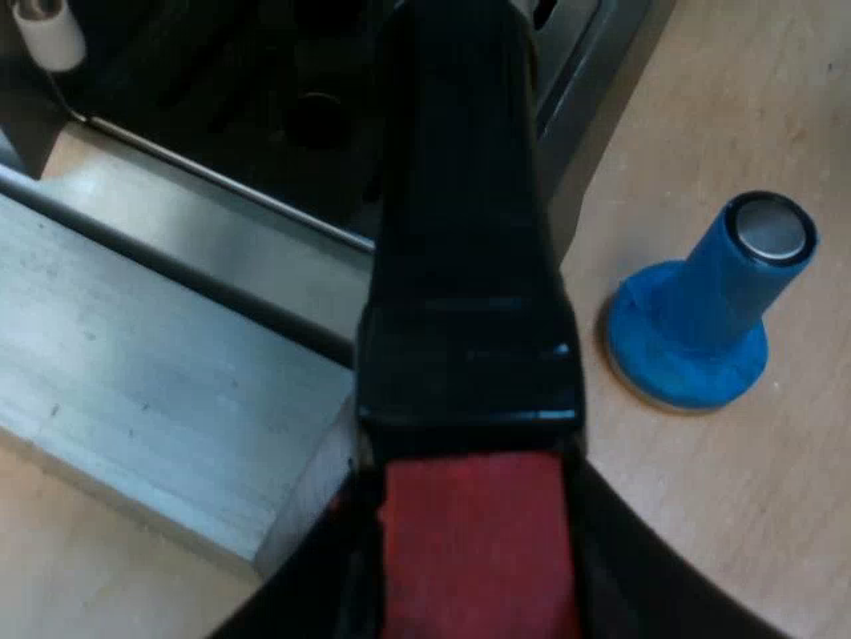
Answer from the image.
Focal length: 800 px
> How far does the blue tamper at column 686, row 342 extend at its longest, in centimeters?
close to 7.1 centimeters
